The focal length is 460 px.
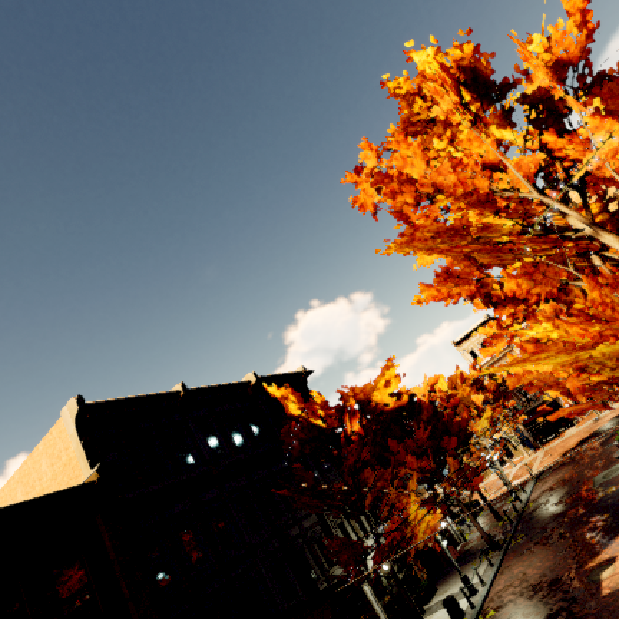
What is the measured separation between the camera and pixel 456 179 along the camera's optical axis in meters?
6.69

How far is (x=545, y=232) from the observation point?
7126 mm

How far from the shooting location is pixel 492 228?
657 centimetres

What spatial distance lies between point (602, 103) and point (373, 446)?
16224 millimetres

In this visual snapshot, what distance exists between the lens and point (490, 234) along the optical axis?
672cm

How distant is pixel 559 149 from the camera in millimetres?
5782

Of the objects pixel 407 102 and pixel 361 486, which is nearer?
pixel 407 102

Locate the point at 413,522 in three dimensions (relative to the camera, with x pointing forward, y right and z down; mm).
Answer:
(19511, 4415, 8998)

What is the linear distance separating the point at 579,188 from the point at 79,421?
690 inches

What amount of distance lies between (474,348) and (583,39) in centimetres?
5220

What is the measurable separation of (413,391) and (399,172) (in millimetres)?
21666

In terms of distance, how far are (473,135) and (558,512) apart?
24903mm

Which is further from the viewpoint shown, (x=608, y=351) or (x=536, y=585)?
(x=536, y=585)

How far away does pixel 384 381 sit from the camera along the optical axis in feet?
63.3

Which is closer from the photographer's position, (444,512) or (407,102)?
(407,102)

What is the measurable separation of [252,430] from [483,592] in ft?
41.8

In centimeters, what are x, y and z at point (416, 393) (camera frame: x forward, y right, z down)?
(2656, 619, 483)

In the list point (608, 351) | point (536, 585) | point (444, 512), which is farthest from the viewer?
point (444, 512)

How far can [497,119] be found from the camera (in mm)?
6514

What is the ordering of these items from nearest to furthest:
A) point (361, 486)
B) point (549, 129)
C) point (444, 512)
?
point (549, 129) < point (361, 486) < point (444, 512)

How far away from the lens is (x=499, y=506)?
3423 centimetres

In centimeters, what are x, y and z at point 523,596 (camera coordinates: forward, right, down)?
(1748, 813, 1087)

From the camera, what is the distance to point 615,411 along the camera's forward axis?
4082 cm
